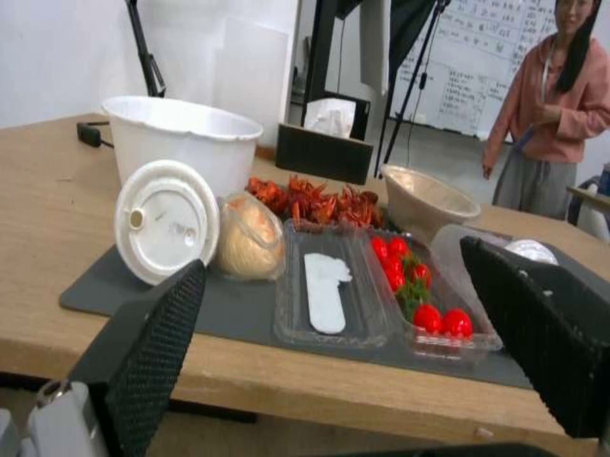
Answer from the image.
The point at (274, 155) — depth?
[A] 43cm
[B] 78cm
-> B
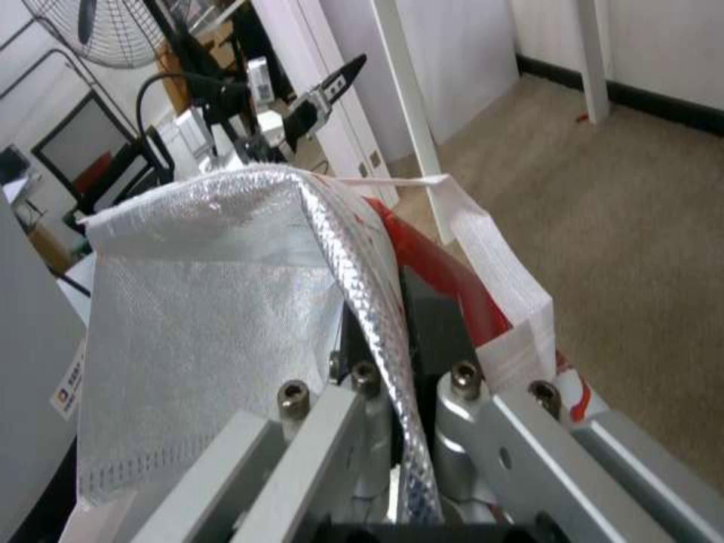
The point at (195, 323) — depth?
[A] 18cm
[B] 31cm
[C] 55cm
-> A
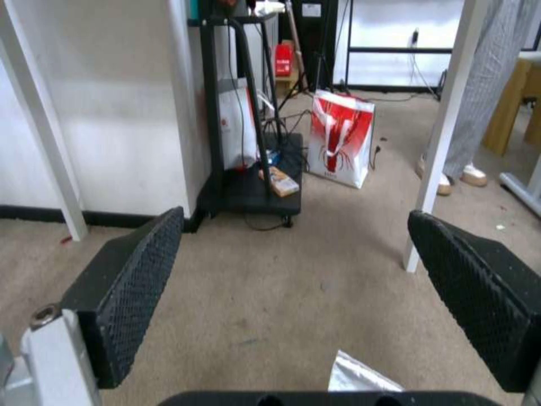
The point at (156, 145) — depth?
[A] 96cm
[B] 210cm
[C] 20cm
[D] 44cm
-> A
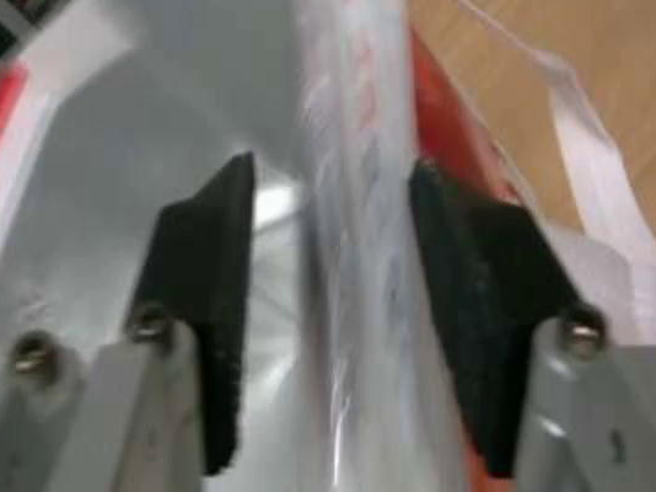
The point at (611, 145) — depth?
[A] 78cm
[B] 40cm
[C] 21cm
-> B
